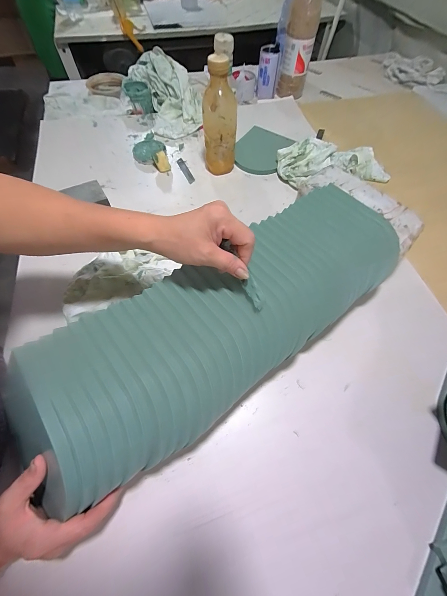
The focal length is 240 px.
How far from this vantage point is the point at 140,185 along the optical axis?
23.14 inches

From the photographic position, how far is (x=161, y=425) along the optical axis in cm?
26.0

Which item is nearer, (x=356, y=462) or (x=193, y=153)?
(x=356, y=462)

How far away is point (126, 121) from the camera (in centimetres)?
70.9

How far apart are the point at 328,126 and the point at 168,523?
978 millimetres

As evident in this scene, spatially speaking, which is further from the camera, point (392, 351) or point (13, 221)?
point (392, 351)

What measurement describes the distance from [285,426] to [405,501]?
0.556 feet

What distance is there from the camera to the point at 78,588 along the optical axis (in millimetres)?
275

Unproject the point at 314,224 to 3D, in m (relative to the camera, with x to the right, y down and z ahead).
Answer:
(0.143, -0.115, 0.382)

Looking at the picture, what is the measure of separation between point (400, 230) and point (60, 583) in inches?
25.86

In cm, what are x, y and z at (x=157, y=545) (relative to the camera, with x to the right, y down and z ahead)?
(-7.8, 29.4, 29.1)

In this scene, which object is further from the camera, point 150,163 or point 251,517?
point 150,163

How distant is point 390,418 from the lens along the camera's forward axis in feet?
1.19

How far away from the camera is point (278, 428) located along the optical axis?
35.0 centimetres

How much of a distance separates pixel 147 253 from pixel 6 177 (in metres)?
0.22

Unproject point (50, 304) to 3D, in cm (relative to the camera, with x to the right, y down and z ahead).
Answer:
(-30.6, 1.1, 43.3)

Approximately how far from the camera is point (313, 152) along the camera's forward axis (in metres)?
0.60

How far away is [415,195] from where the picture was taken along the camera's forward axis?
0.60 metres

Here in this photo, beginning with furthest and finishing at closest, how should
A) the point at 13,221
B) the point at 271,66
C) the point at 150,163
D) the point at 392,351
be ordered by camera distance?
the point at 271,66 > the point at 150,163 > the point at 392,351 > the point at 13,221

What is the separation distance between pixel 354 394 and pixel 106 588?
0.39m

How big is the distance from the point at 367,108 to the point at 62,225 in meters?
0.96

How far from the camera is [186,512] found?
0.30 m

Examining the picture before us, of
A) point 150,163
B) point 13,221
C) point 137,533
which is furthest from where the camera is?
point 150,163
